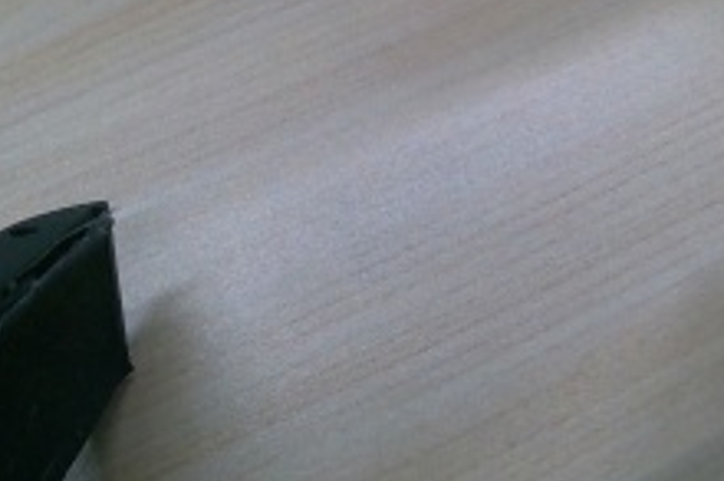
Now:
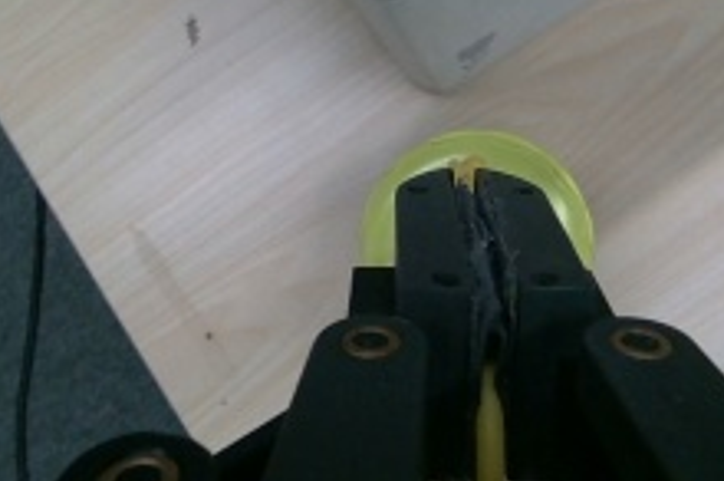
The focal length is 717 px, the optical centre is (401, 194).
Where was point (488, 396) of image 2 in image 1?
moved
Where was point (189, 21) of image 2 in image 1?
out of view
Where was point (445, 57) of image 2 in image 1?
out of view
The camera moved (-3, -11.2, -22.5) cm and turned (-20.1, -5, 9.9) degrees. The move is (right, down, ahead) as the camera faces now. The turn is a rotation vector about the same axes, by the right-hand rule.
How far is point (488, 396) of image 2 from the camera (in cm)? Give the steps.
In image 1: it moved, so can't triangulate
Depth by eye ≈ 8.7 cm
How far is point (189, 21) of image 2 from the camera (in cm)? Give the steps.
In image 1: out of view, so can't triangulate
Depth by eye ≈ 36.3 cm
